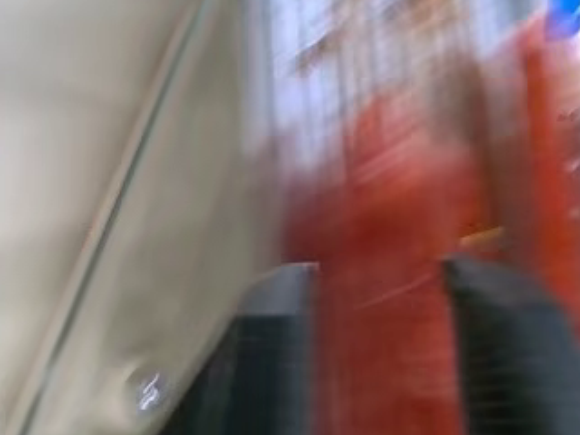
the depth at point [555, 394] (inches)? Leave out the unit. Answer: 2.6
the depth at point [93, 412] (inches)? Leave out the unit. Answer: 7.3
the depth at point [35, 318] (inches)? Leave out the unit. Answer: 7.2
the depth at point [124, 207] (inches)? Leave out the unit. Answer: 8.3
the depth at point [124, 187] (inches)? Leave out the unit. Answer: 8.3
